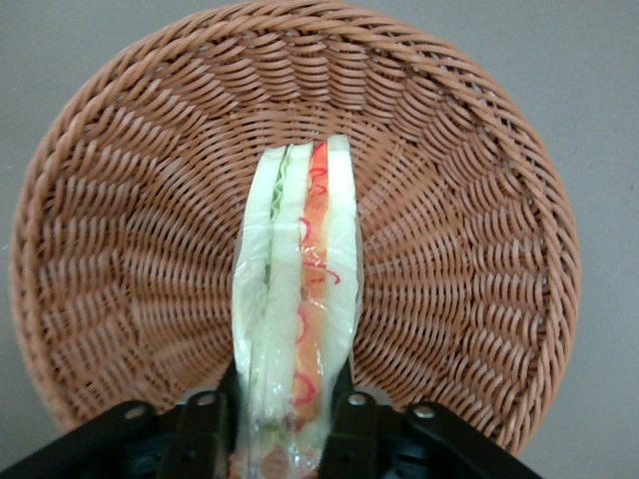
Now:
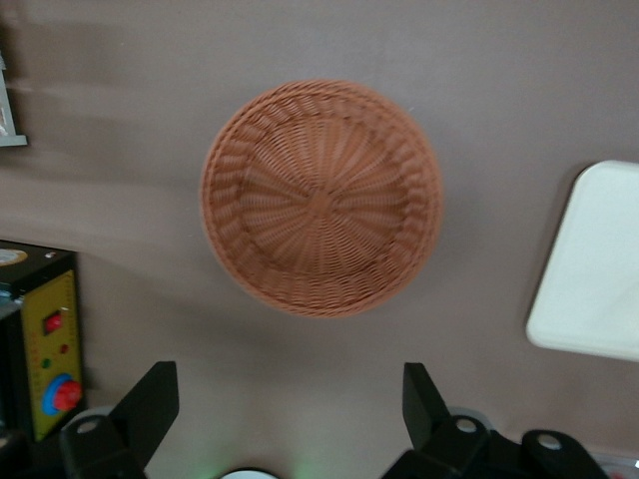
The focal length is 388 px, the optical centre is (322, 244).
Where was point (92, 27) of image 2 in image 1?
out of view
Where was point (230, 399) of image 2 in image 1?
out of view
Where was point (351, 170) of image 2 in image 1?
[380, 247]
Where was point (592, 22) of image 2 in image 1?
out of view
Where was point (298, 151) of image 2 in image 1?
hidden
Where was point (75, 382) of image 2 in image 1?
out of view
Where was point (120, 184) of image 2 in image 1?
out of view
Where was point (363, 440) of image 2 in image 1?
out of view
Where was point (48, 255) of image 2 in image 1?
out of view
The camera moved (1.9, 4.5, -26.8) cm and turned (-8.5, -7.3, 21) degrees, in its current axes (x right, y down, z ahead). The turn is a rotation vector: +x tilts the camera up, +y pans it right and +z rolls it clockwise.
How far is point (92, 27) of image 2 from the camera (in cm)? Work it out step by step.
Match in image 1: out of view, so can't triangulate
Depth by eye ≈ 47.4 cm
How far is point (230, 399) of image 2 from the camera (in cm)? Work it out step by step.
Match in image 1: out of view, so can't triangulate
Depth by eye ≈ 63.6 cm
